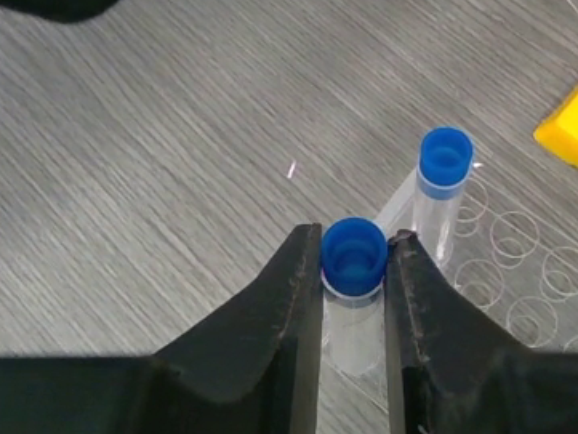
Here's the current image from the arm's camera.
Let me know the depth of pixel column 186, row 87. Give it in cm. 28.4
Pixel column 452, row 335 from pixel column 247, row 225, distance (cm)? 18.0
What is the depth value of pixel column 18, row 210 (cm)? 28.6
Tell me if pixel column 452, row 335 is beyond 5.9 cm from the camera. Yes.
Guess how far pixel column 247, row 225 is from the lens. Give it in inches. 10.4
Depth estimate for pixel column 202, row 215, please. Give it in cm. 26.8
